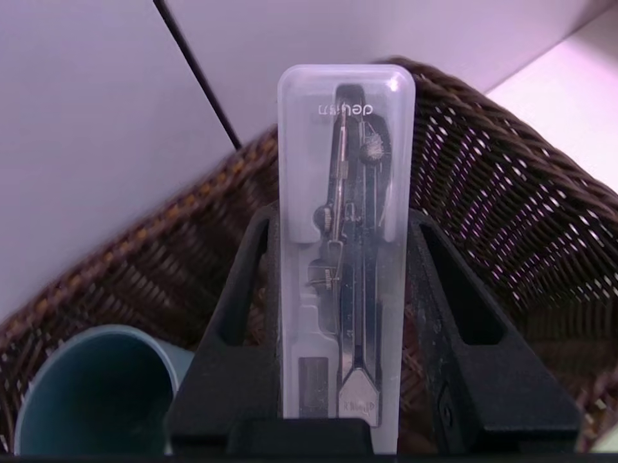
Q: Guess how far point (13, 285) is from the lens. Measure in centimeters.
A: It's 20.3 centimeters away.
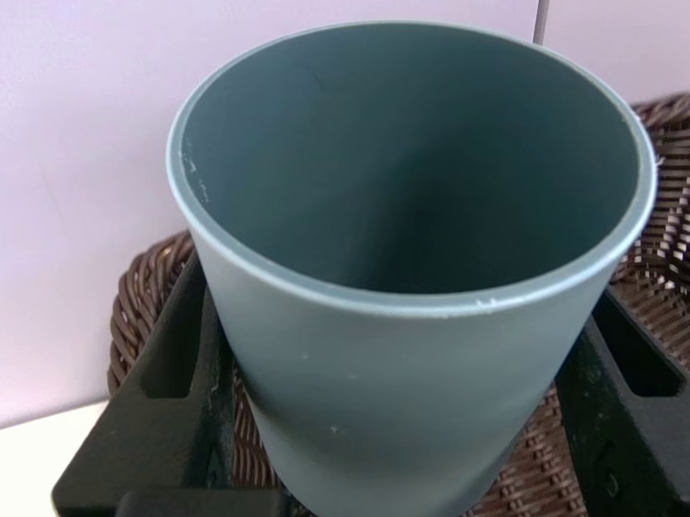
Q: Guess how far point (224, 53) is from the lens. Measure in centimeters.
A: It's 17.3 centimeters away.
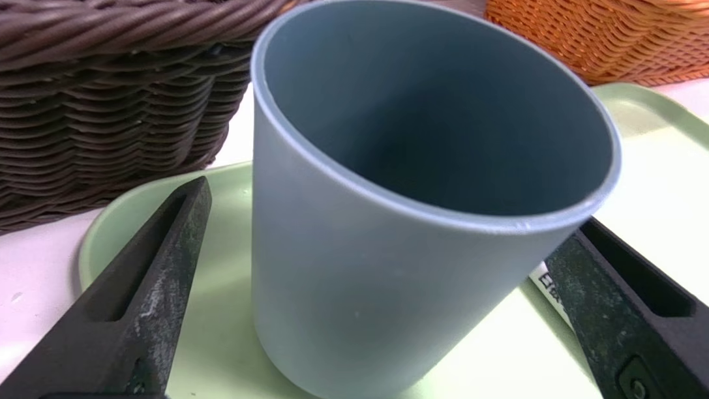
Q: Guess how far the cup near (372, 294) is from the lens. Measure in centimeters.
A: It's 7.7 centimeters away.
